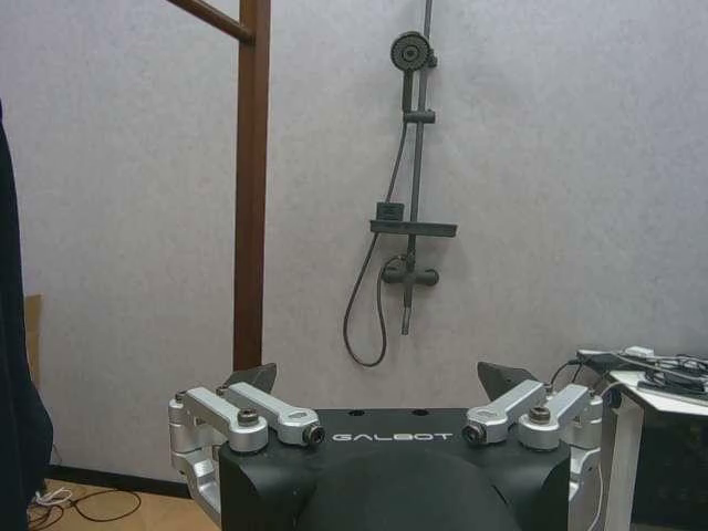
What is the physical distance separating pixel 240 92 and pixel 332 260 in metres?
0.87

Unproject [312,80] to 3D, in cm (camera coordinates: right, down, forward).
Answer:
(-14.7, -65.5, 148.4)

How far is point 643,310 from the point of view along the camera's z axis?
140.2 cm

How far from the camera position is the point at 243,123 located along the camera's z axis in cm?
70.8

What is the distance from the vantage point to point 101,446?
1.72m

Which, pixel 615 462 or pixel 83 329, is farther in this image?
pixel 83 329

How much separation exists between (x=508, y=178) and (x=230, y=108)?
97.7cm

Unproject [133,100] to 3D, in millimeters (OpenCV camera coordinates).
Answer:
(-814, -628, 1579)

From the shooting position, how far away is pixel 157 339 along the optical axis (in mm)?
1648

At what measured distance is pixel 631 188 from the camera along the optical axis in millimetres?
1375

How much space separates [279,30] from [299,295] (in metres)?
0.91

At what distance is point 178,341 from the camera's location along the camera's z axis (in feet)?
5.37

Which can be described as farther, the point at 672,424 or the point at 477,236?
the point at 477,236

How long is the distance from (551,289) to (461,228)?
0.36m

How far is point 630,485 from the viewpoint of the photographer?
46.81 inches

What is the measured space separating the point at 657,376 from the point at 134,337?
1.72 meters

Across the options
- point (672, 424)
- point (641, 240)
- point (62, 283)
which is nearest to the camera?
point (672, 424)

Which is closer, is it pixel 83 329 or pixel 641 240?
pixel 641 240

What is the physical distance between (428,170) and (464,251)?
296 millimetres

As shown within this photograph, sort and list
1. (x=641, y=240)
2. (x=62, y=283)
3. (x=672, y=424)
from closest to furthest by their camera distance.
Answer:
(x=672, y=424)
(x=641, y=240)
(x=62, y=283)

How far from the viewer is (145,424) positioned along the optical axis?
1687mm

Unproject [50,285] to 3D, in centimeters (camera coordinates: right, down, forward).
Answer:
(-120.0, 5.7, 169.4)

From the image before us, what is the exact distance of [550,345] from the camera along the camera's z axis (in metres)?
1.45
